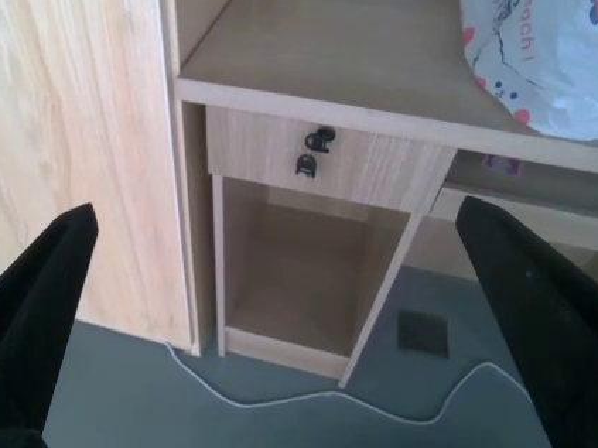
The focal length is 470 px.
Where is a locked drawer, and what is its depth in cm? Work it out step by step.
Position in the image: (378, 170)
Edges: (208, 139), (442, 182)
Apparent size = √((442 - 208)² + (182 - 139)²) = 238 px
Real size ≈ 27.4 cm
Depth = focal length × real size / apparent size = 470 × 27.4 / 238 = 54.1 cm
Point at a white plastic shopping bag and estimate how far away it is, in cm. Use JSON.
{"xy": [576, 34], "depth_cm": 37.9}
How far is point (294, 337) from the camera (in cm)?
90.9
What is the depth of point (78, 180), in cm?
65.6
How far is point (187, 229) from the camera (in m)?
0.685
